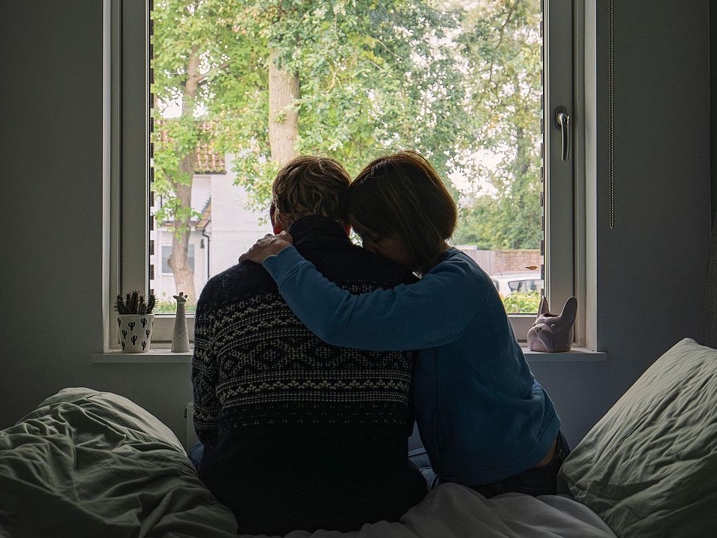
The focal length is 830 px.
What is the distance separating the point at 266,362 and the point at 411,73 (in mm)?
1419

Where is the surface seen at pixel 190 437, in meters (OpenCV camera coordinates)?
(-0.49, 0.49, 2.39)

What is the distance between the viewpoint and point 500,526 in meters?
1.32

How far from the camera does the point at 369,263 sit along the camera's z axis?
1530mm

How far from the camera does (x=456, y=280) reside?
1504 millimetres

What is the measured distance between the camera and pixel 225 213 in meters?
2.60

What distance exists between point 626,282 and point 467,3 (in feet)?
3.27

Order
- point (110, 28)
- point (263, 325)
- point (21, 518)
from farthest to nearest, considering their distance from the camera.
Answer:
1. point (110, 28)
2. point (263, 325)
3. point (21, 518)

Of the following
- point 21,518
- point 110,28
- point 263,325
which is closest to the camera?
point 21,518

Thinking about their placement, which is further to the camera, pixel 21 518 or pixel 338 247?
pixel 338 247

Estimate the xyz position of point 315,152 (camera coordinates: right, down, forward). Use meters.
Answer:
(-0.13, -0.36, 2.58)

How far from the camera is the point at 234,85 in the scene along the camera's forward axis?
2.56m

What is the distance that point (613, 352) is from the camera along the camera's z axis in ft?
8.31

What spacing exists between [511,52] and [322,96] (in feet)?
2.03

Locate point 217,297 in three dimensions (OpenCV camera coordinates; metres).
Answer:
(-0.26, 0.05, 1.52)

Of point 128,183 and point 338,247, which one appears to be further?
point 128,183

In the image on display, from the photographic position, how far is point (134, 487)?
1324 millimetres

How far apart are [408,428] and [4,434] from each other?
713 millimetres

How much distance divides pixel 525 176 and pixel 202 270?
1074mm

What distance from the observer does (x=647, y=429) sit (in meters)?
1.50

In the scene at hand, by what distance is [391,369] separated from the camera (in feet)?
4.83

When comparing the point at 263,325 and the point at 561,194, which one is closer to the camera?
the point at 263,325

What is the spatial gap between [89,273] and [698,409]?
1.76 meters
